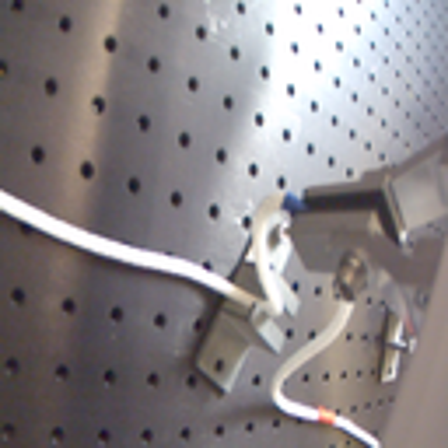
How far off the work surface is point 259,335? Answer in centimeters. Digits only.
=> 3
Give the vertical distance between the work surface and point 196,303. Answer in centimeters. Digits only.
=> 0
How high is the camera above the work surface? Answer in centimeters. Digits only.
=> 17
